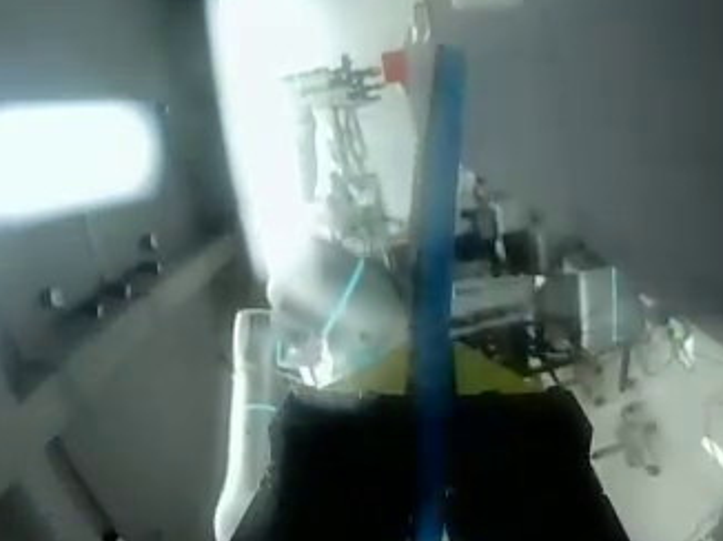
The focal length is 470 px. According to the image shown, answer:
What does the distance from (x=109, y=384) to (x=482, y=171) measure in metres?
3.08

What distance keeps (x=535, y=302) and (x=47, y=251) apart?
3.03 m

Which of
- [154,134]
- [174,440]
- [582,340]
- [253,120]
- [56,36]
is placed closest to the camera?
[582,340]

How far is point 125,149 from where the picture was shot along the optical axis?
3025 mm

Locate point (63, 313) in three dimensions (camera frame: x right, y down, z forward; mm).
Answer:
(-2081, 407, 2790)

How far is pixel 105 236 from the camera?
3.39m

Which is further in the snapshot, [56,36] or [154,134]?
[154,134]

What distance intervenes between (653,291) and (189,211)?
506.7cm

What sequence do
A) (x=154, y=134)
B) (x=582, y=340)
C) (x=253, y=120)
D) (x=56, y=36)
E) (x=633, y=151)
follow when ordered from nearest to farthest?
1. (x=633, y=151)
2. (x=582, y=340)
3. (x=56, y=36)
4. (x=154, y=134)
5. (x=253, y=120)

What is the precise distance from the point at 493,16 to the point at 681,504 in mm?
2291

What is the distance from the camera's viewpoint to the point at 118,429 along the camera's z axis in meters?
3.06

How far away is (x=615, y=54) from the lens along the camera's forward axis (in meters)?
0.37

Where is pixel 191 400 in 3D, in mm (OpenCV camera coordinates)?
(-1639, 1290, 4200)

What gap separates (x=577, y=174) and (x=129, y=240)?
12.942ft

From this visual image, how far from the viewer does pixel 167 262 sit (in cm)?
421.6

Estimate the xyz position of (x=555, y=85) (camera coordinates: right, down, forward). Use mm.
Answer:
(260, -246, 556)

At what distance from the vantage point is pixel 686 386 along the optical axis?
156.8cm

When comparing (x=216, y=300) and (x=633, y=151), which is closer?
(x=633, y=151)

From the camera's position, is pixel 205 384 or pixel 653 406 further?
pixel 205 384

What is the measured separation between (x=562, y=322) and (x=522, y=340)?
16.16 inches

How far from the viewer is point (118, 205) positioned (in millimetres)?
3609

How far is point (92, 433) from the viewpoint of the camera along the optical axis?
2.74 metres

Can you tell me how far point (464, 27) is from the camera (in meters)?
1.02
